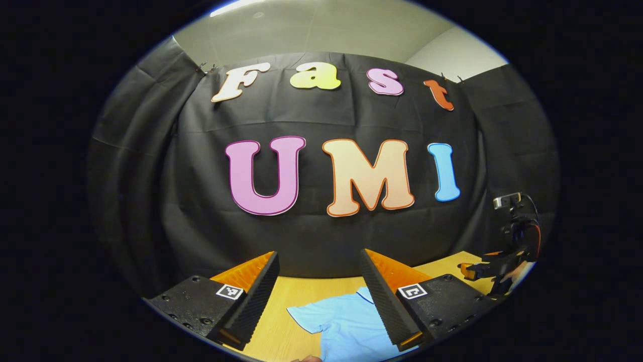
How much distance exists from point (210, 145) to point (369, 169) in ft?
2.15

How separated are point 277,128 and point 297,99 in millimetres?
184

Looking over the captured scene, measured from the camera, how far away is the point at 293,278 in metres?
0.53

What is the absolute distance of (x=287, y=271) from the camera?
527 millimetres

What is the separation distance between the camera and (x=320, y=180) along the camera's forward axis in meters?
0.54

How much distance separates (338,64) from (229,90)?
608mm

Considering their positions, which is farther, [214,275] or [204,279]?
[214,275]

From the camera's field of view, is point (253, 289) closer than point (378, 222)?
Yes

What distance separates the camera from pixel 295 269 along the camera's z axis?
0.53 m

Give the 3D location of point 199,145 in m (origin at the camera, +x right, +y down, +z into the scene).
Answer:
(-0.537, -0.187, 0.541)

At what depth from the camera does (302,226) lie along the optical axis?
1.738 feet

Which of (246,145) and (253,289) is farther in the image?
(246,145)

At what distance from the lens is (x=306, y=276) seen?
0.53 metres

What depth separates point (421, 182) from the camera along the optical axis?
54.3cm

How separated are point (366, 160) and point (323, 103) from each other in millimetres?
325

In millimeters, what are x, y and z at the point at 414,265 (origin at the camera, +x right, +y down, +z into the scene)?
(404, 405, 523)

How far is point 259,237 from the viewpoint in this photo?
526 mm

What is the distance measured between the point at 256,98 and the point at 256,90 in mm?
65

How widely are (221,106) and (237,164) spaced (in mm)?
389

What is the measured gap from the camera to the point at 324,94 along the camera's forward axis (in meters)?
0.60

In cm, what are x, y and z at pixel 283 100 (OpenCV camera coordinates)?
(-16.4, -40.4, 59.6)
